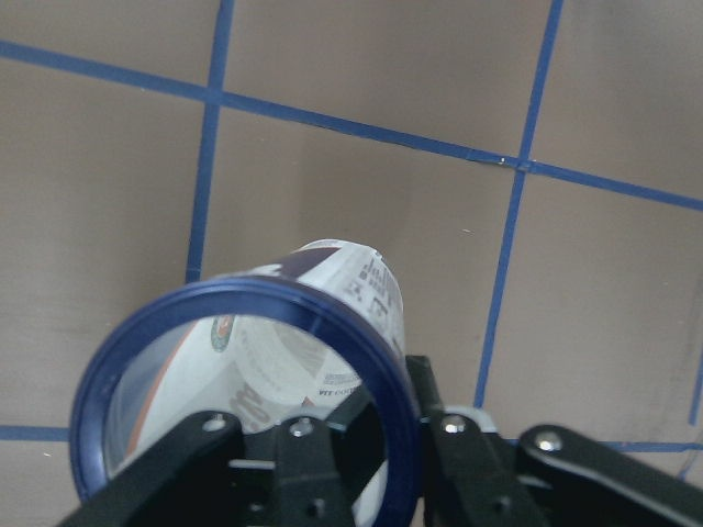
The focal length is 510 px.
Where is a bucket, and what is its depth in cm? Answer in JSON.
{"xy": [281, 337], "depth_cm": 19.7}
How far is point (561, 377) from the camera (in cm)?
43.8
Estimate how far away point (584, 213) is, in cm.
43.3
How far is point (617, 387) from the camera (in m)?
0.46
